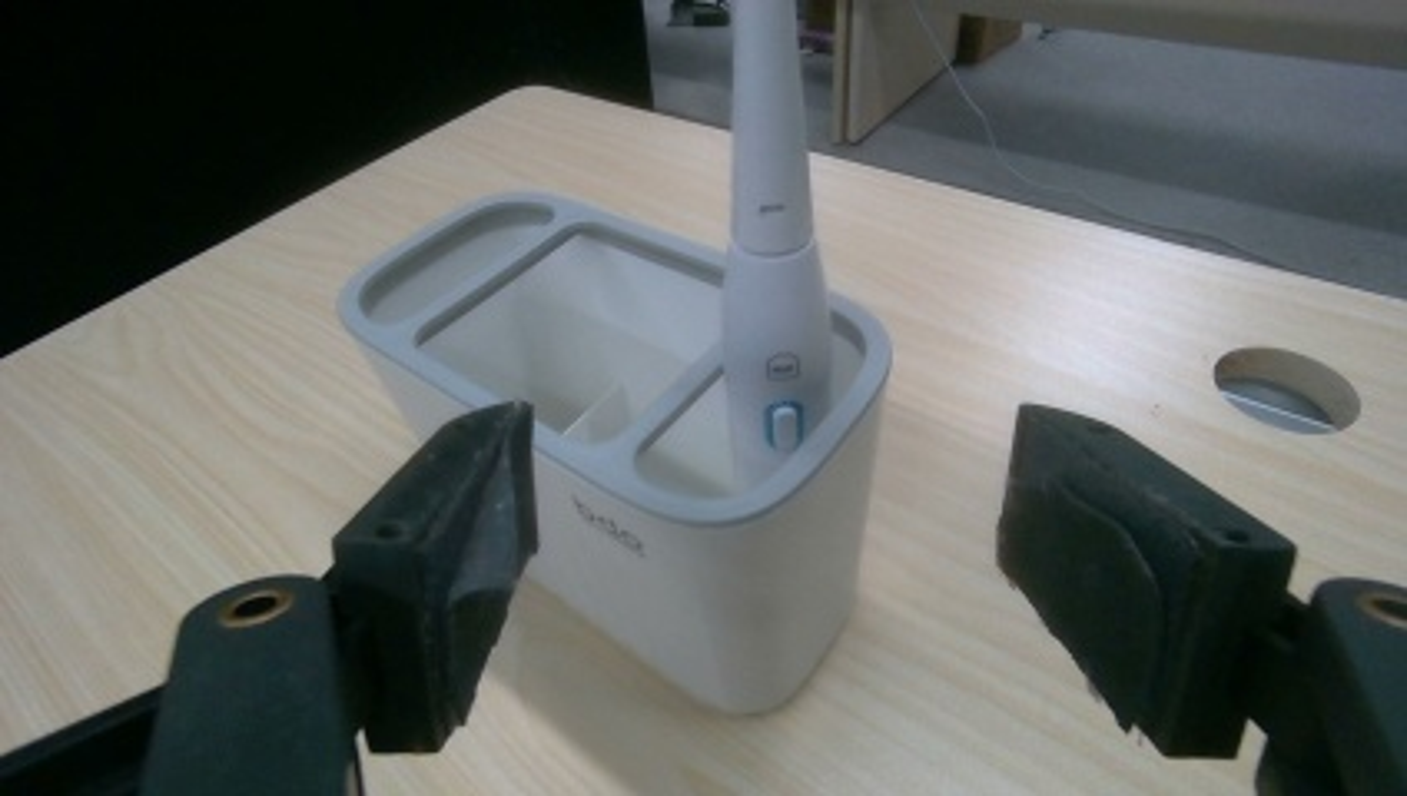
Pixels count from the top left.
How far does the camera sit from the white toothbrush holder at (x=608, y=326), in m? about 0.256m
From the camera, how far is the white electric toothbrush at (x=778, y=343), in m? about 0.146m
